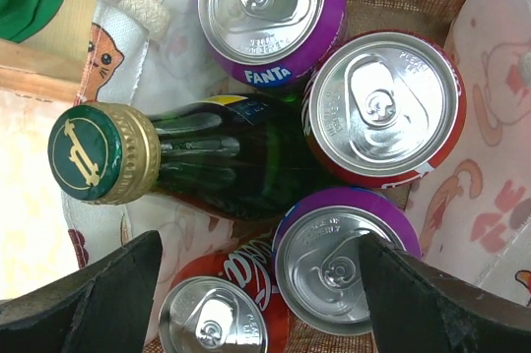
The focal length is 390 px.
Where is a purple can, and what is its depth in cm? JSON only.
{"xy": [271, 12], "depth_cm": 15.3}
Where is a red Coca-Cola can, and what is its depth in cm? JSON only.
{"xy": [226, 314], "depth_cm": 17.2}
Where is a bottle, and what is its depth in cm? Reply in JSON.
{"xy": [230, 154], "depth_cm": 15.3}
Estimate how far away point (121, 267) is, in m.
0.110
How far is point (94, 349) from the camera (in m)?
0.091
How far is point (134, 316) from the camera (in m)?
0.119
